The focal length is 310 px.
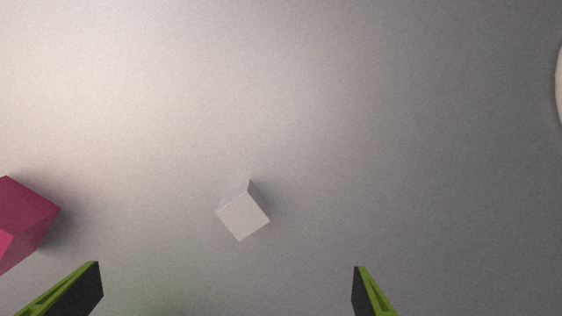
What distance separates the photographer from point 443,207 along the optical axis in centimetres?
20.9

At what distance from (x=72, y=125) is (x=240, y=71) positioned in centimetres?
10.9

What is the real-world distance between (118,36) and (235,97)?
0.075 m

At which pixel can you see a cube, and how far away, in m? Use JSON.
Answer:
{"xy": [244, 211], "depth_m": 0.183}

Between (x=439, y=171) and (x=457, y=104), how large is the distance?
0.044 m

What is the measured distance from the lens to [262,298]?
0.736 feet

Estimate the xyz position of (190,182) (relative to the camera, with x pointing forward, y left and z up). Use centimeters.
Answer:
(20.3, 5.8, -1.6)

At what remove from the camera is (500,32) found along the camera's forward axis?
0.599 ft

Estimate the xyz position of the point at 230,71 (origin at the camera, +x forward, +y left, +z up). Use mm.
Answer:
(186, 30, 51)

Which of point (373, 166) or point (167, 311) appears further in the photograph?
point (167, 311)

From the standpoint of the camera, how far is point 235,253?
0.215 m

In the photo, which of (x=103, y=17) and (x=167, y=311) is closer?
(x=103, y=17)

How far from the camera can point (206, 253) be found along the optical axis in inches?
8.47

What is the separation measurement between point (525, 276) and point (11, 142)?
35.5 centimetres

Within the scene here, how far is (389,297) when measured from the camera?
8.87 inches

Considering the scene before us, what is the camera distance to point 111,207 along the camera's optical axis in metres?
0.206

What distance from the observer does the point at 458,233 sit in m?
0.214

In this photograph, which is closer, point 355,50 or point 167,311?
point 355,50
